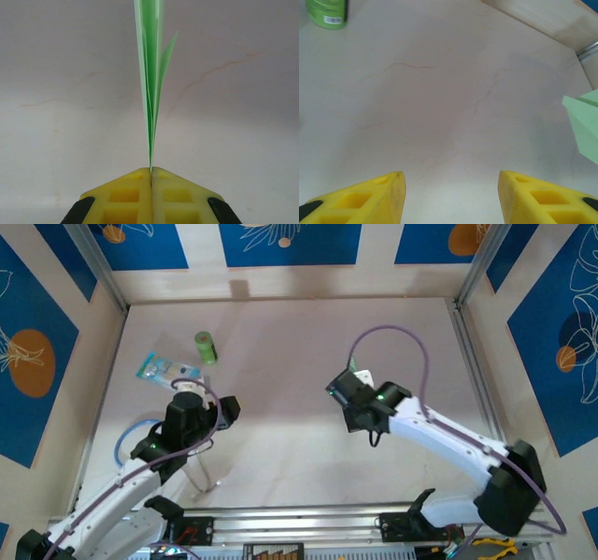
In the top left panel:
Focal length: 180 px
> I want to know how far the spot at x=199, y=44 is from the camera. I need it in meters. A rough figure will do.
0.24 m, roughly.
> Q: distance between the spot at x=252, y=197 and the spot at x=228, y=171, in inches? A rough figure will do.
The distance is about 2 in.
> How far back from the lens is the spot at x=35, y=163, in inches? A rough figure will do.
Looks like 8 in.
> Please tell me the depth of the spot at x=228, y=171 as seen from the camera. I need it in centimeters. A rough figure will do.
Approximately 25 cm.
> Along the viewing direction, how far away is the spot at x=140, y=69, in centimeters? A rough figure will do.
Depth: 22 cm.
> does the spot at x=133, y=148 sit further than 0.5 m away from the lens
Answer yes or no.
No
